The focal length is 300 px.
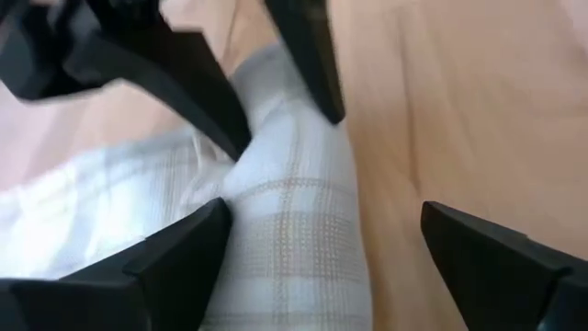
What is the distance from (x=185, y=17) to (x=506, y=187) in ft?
0.864

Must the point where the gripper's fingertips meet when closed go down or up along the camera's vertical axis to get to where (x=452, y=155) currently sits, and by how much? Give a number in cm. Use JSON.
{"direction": "up", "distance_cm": 2.4}

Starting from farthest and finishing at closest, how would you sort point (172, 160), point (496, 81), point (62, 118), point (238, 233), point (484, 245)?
point (62, 118) > point (172, 160) > point (496, 81) > point (238, 233) > point (484, 245)

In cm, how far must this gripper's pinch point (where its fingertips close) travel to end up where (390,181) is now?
3.4

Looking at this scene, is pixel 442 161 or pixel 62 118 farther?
pixel 62 118

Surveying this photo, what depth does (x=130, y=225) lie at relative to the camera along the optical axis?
162 mm

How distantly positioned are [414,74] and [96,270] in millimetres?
142

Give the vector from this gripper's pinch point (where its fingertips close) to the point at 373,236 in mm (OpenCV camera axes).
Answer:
(20, 7, 6)

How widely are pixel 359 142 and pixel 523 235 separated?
0.240ft

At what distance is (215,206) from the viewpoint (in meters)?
0.100

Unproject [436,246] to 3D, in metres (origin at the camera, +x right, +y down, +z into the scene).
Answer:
(0.046, 0.025, 0.097)

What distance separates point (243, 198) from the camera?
0.108 meters

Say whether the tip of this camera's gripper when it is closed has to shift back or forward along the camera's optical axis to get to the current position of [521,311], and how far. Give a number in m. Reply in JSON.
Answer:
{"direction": "back", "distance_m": 0.044}

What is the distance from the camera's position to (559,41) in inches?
4.75

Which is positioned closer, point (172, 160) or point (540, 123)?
point (540, 123)

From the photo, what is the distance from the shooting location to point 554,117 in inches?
4.30

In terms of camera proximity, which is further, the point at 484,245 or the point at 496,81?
the point at 496,81

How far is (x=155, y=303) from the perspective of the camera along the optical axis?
0.063 m

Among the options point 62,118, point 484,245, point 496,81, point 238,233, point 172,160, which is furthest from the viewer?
point 62,118

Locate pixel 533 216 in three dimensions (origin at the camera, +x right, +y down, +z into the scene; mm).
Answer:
(79, 16, 99)

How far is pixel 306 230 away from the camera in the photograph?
0.308 feet

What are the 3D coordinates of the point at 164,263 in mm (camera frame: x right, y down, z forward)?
(-30, 21, 67)

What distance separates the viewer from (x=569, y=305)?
5.5 centimetres

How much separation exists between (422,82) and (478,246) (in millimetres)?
86

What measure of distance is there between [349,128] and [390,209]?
45mm

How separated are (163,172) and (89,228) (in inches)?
2.28

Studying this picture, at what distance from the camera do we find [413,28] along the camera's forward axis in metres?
0.153
